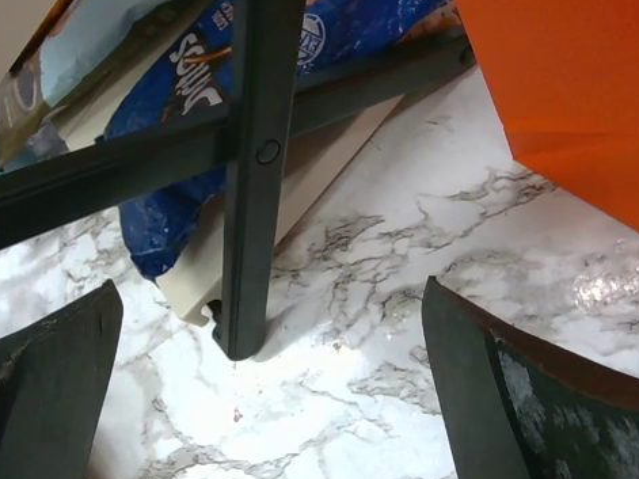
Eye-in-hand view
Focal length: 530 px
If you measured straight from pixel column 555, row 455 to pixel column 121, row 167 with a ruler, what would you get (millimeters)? Roughly 179 mm
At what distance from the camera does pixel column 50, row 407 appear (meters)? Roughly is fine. Roughly 0.10 m
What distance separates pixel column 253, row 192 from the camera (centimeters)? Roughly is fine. Roughly 24 cm
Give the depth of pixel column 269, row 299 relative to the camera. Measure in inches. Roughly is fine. Roughly 14 in
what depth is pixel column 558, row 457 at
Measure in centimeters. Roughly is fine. Roughly 8 cm
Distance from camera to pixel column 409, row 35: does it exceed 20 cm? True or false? True
